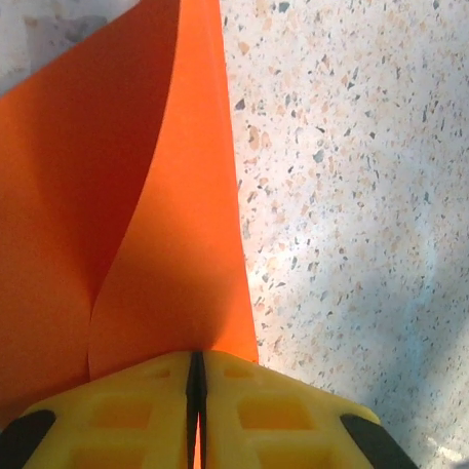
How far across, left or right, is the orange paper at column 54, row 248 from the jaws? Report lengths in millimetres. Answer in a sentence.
Seen from the wrist camera, the orange paper at column 54, row 248 is offset from the fingertips by 25 millimetres to the left.
